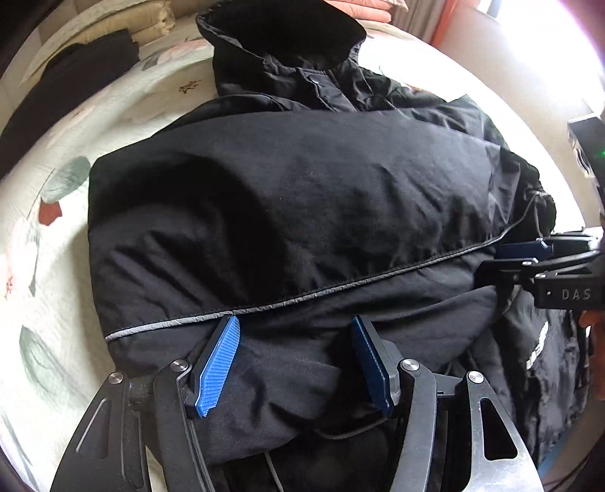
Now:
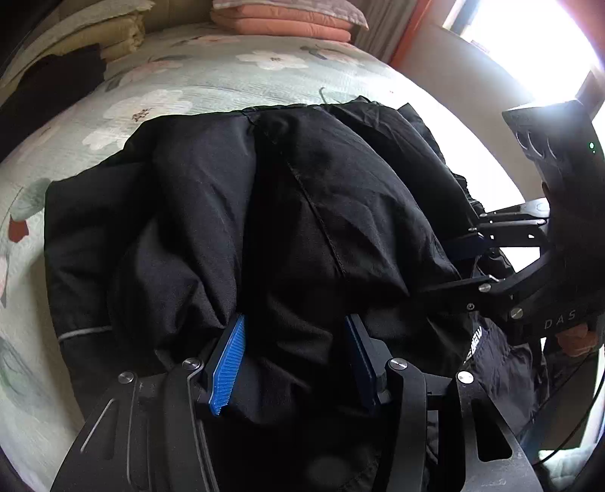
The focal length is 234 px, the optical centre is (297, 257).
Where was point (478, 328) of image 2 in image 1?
[545, 324]
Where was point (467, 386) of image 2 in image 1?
on the gripper
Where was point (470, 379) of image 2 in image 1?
on the gripper
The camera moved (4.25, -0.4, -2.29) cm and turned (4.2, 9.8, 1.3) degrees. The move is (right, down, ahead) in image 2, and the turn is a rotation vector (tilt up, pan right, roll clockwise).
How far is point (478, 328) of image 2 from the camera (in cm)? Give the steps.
Same point in image 1: (545, 324)
Lens distortion: too large to triangulate
Depth: about 18.8 cm
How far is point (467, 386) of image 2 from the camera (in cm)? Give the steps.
Same point in image 1: it moves with the camera, so can't triangulate
Depth: about 5.4 cm
